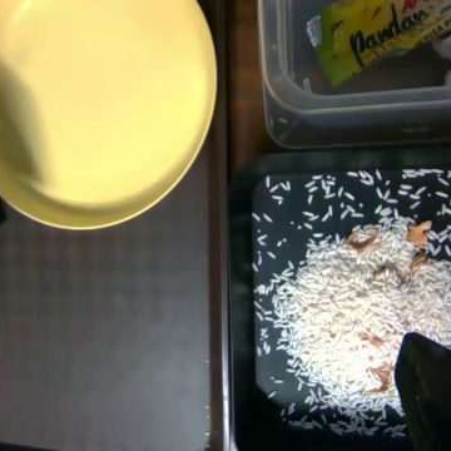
Determine if the end effector, advanced 60 cm along its pointing direction, would still be short of the round yellow plate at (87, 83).
No
need to line up on the round yellow plate, how much each way
Use centimetres.
Left: 7.2 cm and up: 4.3 cm
